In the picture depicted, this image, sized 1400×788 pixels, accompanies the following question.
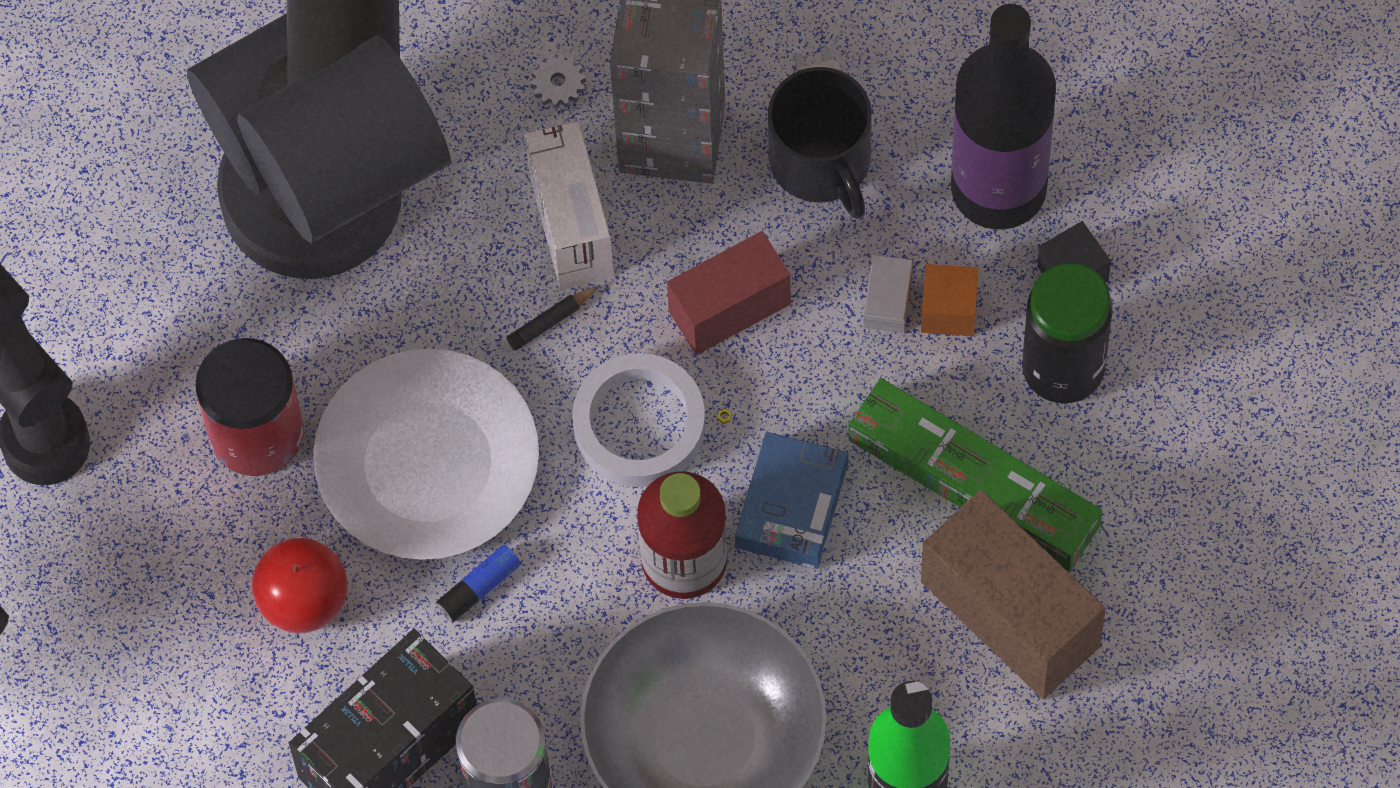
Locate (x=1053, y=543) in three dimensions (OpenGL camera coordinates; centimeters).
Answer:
(26.9, -11.4, -432.9)

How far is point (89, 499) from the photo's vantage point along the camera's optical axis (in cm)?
439.8

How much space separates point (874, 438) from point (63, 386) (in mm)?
621

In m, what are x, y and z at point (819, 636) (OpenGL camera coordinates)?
(0.091, -0.185, -4.345)

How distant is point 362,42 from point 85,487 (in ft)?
1.490

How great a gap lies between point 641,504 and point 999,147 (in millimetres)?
386

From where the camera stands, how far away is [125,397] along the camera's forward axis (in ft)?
14.531

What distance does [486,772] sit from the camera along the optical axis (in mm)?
4182

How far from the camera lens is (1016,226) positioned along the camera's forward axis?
4.467 metres

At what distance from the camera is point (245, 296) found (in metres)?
4.458

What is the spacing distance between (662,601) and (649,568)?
3.9 centimetres

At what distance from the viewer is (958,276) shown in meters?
4.408

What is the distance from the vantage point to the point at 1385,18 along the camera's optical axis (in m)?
4.527

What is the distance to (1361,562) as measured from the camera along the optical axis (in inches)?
171.59

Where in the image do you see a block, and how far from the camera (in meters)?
(949, 300), 4.401 meters
